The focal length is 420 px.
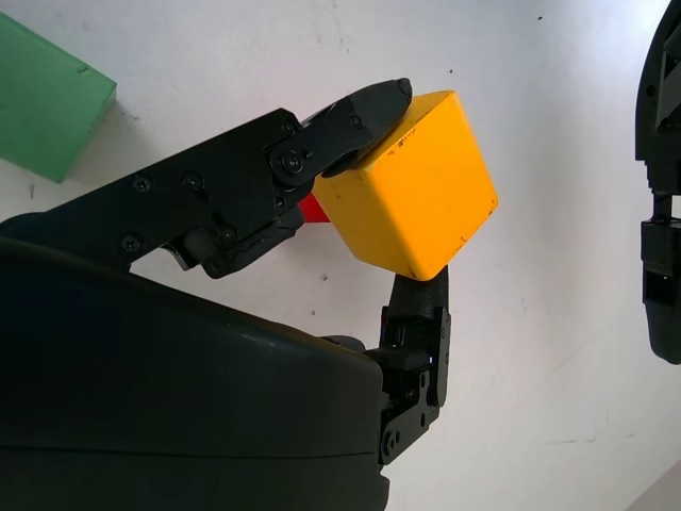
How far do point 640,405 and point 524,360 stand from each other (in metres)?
0.290

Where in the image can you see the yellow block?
(410,196)

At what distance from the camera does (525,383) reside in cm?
43.8

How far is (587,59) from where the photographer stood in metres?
0.362

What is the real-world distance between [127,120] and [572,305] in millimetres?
444

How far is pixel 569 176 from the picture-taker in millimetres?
386

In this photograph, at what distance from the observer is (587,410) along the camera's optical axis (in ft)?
1.682

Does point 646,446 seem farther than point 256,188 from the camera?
Yes

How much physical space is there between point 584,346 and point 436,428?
0.224 meters

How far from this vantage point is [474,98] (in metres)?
0.312

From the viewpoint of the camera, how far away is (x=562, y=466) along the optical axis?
50.8cm

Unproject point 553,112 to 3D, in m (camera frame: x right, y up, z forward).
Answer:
(0.176, 0.124, 0.357)

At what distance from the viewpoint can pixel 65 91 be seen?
160 millimetres

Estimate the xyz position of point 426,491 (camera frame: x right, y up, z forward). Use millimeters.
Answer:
(72, -220, 390)

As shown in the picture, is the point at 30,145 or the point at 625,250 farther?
the point at 625,250

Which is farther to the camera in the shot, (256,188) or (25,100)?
(25,100)

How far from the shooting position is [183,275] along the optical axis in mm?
248

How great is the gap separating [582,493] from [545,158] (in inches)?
18.00
